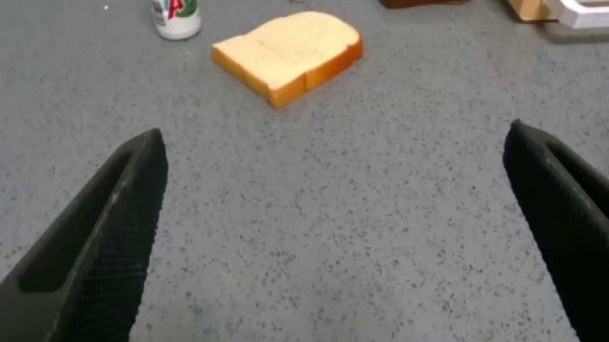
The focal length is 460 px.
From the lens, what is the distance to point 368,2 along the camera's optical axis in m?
0.55

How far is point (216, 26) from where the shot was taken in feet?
1.72

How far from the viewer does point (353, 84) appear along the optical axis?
43.7 cm

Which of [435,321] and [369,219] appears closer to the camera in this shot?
[435,321]

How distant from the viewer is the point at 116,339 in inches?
3.36

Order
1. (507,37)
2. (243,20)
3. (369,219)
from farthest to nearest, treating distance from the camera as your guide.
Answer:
1. (243,20)
2. (507,37)
3. (369,219)

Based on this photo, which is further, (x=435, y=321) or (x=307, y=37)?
(x=307, y=37)

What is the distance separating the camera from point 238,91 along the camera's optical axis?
43.7cm

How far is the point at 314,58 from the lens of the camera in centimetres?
43.3

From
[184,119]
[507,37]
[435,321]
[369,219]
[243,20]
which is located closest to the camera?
[435,321]

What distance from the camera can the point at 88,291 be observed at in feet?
0.25

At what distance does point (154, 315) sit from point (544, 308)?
23.6 cm

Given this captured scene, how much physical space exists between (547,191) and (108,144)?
366 mm

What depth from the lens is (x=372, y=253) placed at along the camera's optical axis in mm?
306

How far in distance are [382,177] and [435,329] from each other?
123 mm

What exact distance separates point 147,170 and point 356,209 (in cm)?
24.1

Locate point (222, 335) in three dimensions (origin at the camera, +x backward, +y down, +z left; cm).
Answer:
(-27.1, 9.7, 4.8)

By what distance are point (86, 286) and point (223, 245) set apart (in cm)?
24.3

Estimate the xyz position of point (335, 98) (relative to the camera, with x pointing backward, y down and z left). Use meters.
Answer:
(-0.422, -0.068, -0.029)

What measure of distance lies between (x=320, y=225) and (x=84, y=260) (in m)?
0.25

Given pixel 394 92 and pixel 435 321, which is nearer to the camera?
pixel 435 321

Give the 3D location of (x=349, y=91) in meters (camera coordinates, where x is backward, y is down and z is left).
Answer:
(-0.430, -0.075, -0.043)

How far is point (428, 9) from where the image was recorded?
53.2 centimetres
